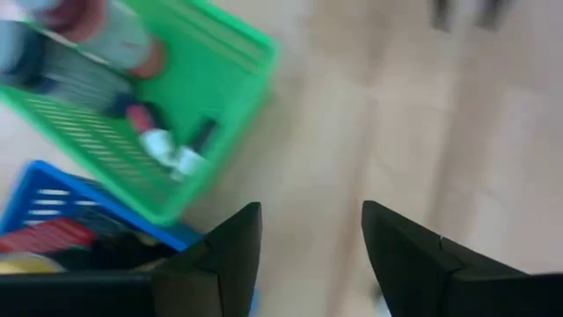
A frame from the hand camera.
As viewed from the wrist camera, by how much is the green basket near (214, 80) above or below the gripper's line, in cm? Format: JSON Count up as positive. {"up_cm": 4.0}
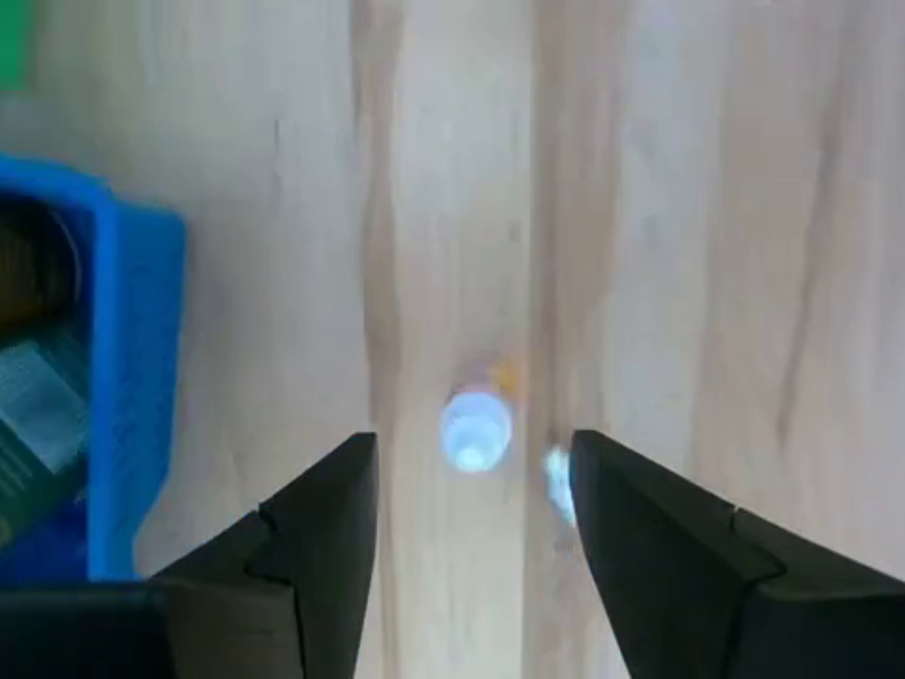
As viewed from the wrist camera, by how much is the blue basket near (131, 236) above or below the gripper's line, in cm? Format: JSON Count up as positive. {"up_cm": 3.1}
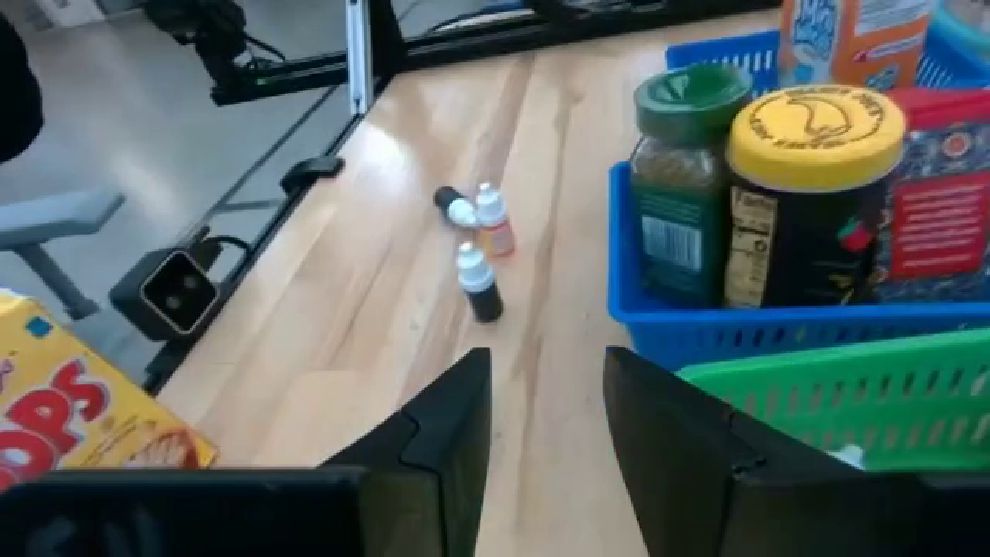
As viewed from the wrist camera, by how much is the green-lidded jar near (692, 99) above or below the gripper's line, in cm? Format: JSON Use signs: + is up. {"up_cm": 5.5}
